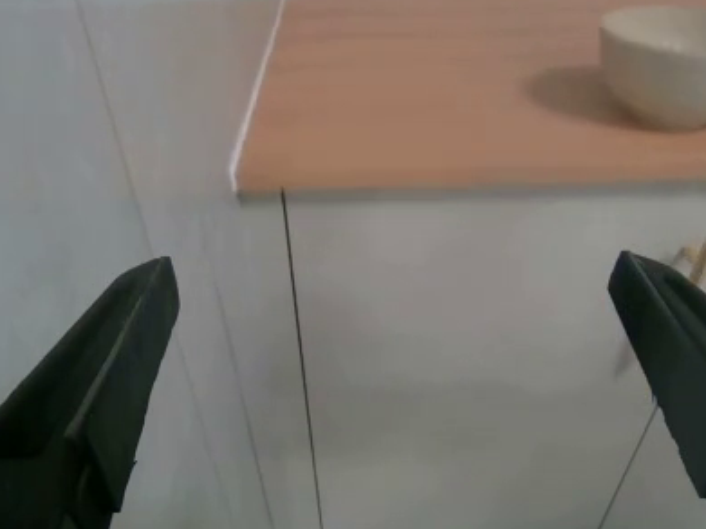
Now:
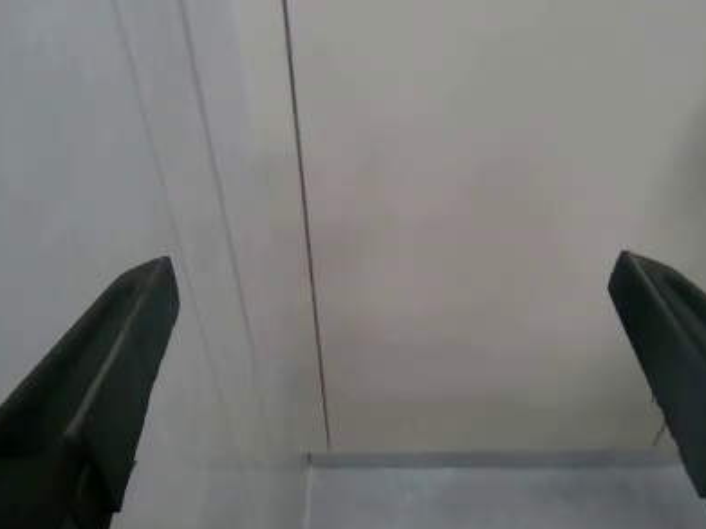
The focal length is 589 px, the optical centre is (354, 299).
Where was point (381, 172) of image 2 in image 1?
[357, 394]
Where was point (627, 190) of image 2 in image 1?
[540, 400]
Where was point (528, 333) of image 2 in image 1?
[474, 480]
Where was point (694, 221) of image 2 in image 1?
[592, 416]
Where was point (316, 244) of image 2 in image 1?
[309, 434]
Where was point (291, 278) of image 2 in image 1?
[291, 455]
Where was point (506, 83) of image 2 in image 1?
[445, 347]
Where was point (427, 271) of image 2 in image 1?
[393, 447]
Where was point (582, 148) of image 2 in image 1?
[504, 379]
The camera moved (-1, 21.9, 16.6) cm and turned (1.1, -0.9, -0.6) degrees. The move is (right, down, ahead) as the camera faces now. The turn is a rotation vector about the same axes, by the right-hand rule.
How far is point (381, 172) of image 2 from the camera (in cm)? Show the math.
In image 1: (357, 394)
Lens distortion: small
Without the rotation = (357, 394) rotated by (-1.1, 0.9, 0.6) degrees = (365, 406)
Disparity in y = 406 - 172 = 234 px
Pixels from centre = 406 - 299 = 107 px
Depth = (focal length × move down - pixels from centre × move ahead) / disparity = (589 × 21.9 - 107 × 16.6) / 234 = (12899.1 - 1776.2) / 234 = 11122.9 / 234 = 47.5 cm
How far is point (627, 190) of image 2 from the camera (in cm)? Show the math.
In image 1: (540, 400)
Lens distortion: small
Without the rotation = (540, 400) rotated by (-1.1, 0.9, 0.6) degrees = (550, 414)
Disparity in y = 414 - 190 = 224 px
Pixels from centre = 414 - 299 = 115 px
Depth = (focal length × move down - pixels from centre × move ahead) / disparity = (589 × 21.9 - 115 × 16.6) / 224 = (12899.1 - 1909) / 224 = 10990.1 / 224 = 49.1 cm
